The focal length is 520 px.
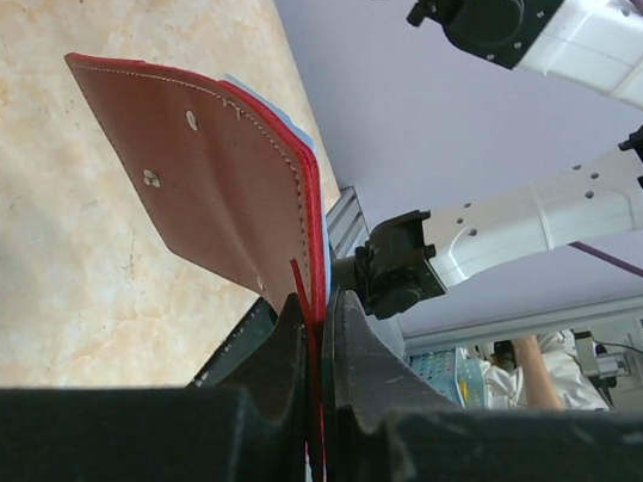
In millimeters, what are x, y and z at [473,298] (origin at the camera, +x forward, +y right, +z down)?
(869, 256, 98)

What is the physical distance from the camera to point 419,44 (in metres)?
0.739

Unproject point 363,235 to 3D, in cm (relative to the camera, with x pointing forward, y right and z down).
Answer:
(84.4, 6.8, -0.9)

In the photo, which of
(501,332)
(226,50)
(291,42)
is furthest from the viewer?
(501,332)

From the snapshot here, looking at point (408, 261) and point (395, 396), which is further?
point (408, 261)

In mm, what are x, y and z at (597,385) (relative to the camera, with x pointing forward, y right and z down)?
(1024, 552, 290)

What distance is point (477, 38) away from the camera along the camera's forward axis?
0.994ft

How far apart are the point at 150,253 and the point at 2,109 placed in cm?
12.4

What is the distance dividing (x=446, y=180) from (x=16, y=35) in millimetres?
633

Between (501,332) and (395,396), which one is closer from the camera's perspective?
(395,396)

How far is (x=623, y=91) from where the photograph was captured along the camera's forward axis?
34.6cm

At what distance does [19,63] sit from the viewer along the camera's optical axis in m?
0.284

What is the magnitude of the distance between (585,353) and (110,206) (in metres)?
0.973

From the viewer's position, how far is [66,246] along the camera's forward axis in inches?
11.22

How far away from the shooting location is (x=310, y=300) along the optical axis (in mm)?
126

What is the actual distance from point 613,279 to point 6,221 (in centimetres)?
82.2

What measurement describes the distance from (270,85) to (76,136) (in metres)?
0.347

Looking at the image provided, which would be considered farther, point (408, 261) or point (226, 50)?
point (226, 50)

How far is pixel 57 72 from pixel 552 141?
0.658 metres

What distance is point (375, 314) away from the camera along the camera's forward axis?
517mm

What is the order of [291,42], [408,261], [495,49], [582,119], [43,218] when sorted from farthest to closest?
1. [291,42]
2. [582,119]
3. [408,261]
4. [495,49]
5. [43,218]

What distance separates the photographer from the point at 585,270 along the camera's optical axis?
803mm

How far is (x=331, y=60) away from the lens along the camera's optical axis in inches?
30.58
